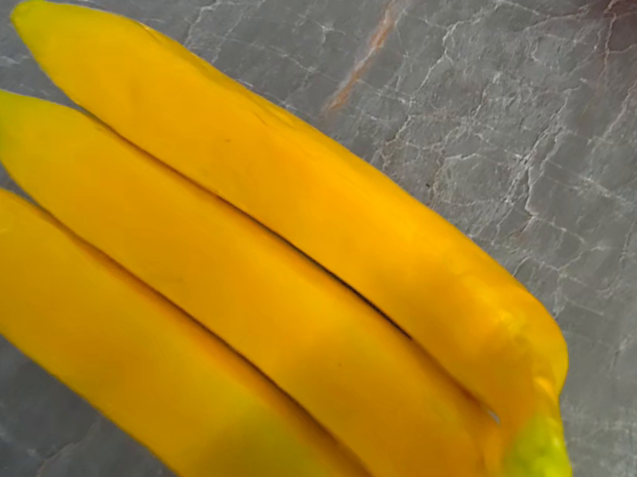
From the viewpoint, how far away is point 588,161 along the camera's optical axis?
181 mm

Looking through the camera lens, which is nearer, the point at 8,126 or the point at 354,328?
the point at 354,328

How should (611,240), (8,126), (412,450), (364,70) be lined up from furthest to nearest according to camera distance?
1. (364,70)
2. (8,126)
3. (611,240)
4. (412,450)

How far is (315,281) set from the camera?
0.16 m

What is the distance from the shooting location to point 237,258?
16.9cm

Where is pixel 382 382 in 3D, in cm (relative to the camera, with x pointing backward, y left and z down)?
(-14.3, -1.8, 3.7)

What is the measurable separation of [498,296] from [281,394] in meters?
0.07

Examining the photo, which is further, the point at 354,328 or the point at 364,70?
the point at 364,70

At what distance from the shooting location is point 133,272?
179mm

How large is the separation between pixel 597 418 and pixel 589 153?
0.09m

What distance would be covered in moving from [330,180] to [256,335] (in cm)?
4.8

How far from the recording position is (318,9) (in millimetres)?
254

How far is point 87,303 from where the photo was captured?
17.8 cm

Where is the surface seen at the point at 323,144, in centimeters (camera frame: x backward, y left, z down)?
(-17.0, -0.3, -2.7)

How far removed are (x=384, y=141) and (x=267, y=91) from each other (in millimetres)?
60

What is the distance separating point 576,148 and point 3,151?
7.39 inches

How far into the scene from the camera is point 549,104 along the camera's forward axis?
0.20 m

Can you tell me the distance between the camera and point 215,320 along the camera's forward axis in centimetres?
16.9

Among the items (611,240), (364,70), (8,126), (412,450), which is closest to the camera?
(412,450)

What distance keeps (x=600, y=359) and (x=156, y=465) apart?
15.6cm

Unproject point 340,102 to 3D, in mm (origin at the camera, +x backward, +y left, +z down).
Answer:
(-231, -11, -54)

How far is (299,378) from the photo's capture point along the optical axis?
0.16 m

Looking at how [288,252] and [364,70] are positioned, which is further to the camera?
[364,70]
